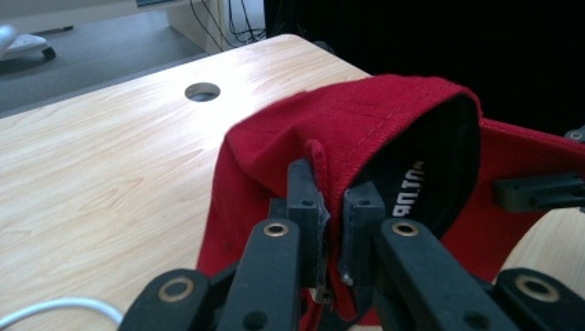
- closer to camera (the spot at (x=538, y=203) vs the spot at (x=250, y=39)): The spot at (x=538, y=203)
- the spot at (x=4, y=123) behind the spot at (x=315, y=153) (depth): 0.25 m
- the spot at (x=540, y=197) or the spot at (x=94, y=243) farther away: The spot at (x=94, y=243)
- camera range to the spot at (x=421, y=196): 0.16 m
- distance between the spot at (x=315, y=153) and the spot at (x=4, y=123): 0.43 m
